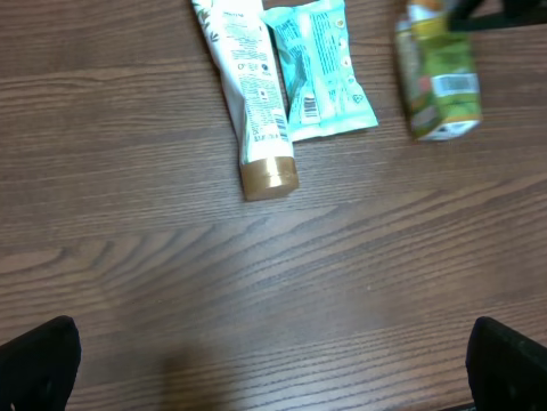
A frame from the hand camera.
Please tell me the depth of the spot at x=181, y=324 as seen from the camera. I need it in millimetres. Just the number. 328
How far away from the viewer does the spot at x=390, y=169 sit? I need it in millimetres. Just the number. 368
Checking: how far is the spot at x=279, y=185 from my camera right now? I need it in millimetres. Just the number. 307
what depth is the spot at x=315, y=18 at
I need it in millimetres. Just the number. 349
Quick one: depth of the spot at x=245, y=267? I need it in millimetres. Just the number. 340
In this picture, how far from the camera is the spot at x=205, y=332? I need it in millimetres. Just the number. 330
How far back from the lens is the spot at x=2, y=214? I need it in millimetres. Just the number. 319
